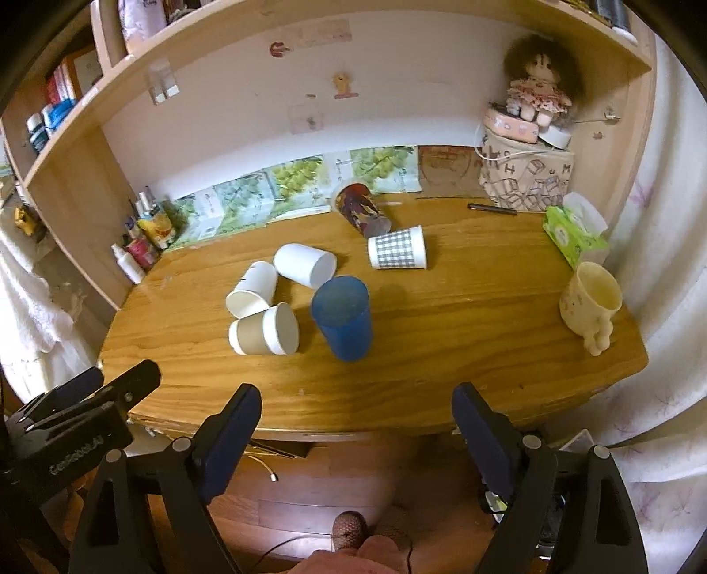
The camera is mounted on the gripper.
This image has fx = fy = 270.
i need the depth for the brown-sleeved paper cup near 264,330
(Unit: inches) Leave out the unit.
13.2
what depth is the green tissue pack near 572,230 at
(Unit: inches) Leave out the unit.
14.6
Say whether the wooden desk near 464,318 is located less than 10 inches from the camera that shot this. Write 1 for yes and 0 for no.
0
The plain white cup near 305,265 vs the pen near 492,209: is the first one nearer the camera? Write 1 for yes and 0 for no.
1
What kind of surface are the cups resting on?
They are on a brown wooden desktop with visible grain.
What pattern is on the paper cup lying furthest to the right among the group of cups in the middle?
Grey and white checks
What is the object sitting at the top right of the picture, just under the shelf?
It is a doll with dark, fluffy hair.
